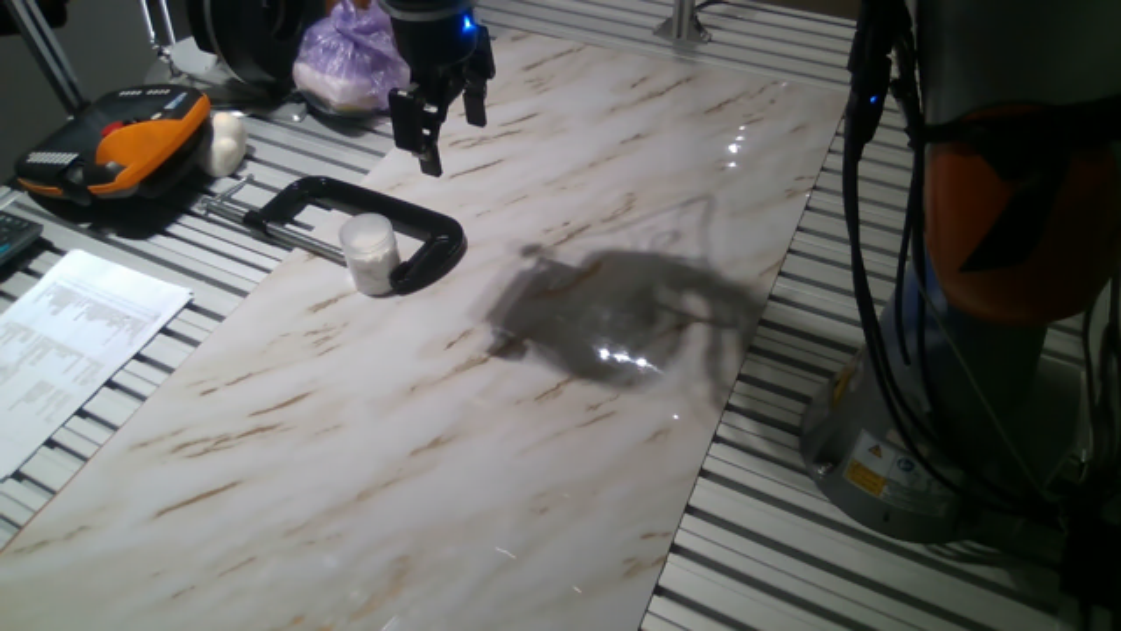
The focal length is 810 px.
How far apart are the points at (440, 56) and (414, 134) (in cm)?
7.3
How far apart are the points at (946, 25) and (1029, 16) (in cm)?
4.4
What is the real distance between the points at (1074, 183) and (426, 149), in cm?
53.3
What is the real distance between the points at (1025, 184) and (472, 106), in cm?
54.2
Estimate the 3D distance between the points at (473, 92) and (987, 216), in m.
0.52
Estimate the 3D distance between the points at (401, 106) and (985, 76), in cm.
47.1
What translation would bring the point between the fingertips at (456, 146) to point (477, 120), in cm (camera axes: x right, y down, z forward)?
2.0, -3.2, 2.0
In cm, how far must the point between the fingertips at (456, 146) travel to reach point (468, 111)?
4.5
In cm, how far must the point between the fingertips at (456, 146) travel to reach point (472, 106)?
4.8
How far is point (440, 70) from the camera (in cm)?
74.7
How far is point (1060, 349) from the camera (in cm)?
52.0
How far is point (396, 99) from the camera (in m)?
0.72
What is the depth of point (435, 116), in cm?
75.9
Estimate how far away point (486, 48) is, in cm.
80.5
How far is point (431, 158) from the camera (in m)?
0.79
